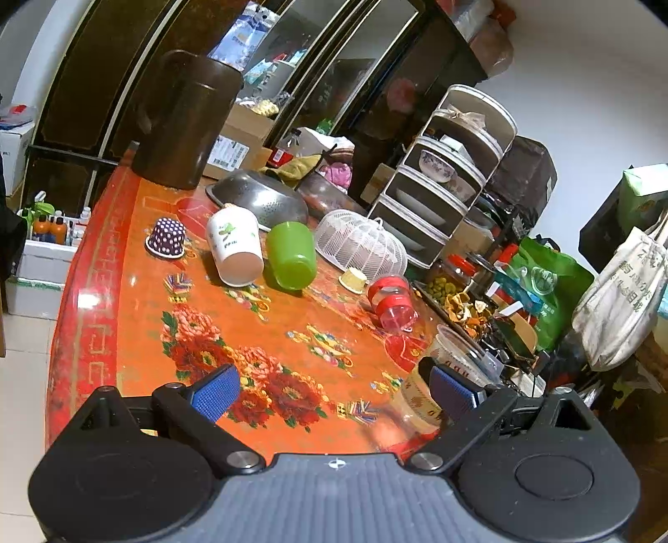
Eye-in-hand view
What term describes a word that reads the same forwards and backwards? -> A palindrome
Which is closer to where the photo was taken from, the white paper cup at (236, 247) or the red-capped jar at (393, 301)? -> The white paper cup.
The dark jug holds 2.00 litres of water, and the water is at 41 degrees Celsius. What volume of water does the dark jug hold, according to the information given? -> 2.00 litres
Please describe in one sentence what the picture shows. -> A gripper with two dark jaws faces a cluttered table with a floral orange covering, on which stand cups, a dark jug, a white mesh basket, a tiered rack and many other household items.
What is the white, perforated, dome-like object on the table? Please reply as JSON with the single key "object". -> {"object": "mesh basket"}
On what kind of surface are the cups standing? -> A table with a floral covering
